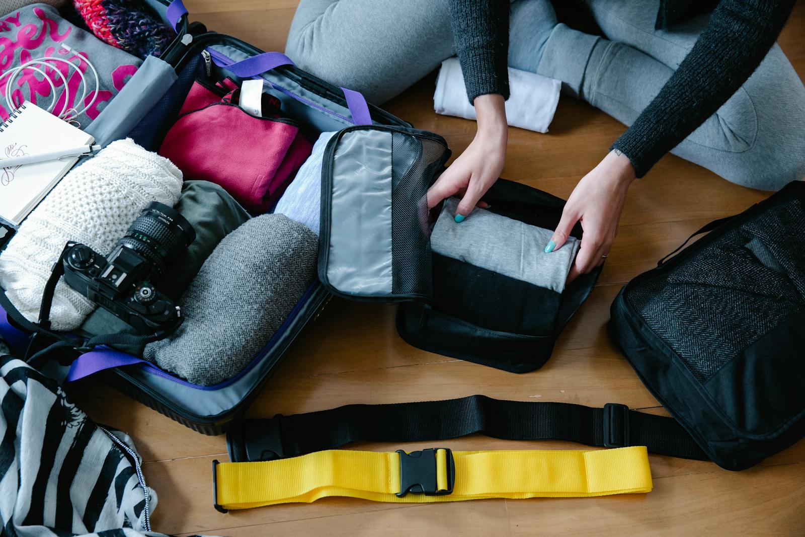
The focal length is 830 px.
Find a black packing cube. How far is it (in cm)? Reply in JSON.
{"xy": [497, 298], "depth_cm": 96.3}
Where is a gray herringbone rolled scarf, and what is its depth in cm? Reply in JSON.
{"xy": [239, 299], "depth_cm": 91.3}
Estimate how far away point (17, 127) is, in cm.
99.5
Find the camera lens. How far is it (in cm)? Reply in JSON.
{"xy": [159, 235], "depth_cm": 88.5}
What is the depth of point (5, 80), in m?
1.039
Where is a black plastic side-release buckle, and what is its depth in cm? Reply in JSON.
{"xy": [424, 472], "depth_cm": 94.1}
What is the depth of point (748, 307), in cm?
92.7
